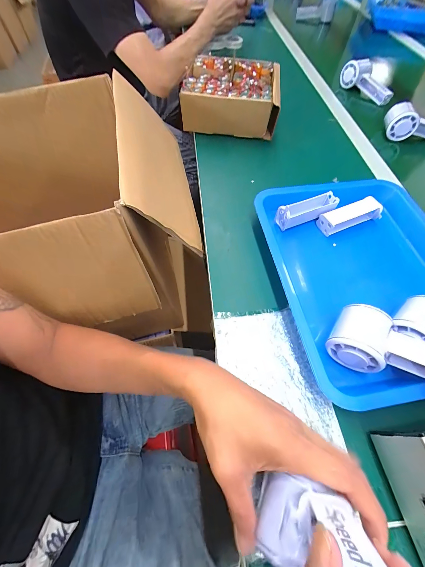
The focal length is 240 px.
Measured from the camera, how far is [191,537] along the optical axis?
0.381 meters

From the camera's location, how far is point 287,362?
0.958 ft

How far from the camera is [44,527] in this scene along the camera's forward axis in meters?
0.296

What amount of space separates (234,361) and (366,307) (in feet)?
0.538

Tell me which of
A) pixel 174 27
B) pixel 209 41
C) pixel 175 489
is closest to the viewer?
pixel 175 489

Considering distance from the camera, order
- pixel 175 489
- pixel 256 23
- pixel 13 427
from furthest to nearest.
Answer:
pixel 256 23 > pixel 175 489 > pixel 13 427

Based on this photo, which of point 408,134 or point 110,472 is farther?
point 408,134

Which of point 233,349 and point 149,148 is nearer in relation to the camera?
point 233,349

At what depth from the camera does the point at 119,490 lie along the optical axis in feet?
1.172

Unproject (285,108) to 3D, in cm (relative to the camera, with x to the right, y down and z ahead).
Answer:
(15.9, -38.0, 52.6)

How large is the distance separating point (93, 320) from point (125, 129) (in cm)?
52.0

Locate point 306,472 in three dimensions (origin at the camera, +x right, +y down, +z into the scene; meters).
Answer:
(0.068, 0.137, 0.176)

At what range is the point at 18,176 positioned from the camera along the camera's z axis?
0.548 m

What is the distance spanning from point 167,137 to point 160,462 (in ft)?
2.332

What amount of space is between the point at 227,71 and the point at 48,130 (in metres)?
0.396

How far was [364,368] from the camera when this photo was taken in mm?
268

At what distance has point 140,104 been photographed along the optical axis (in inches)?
20.29

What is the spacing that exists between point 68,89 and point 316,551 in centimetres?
68.2

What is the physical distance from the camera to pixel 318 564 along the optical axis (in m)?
0.123

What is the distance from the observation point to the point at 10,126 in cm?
48.4

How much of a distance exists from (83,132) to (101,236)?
0.342m

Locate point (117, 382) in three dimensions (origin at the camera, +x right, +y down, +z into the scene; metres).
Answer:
(-0.110, 0.113, 0.278)
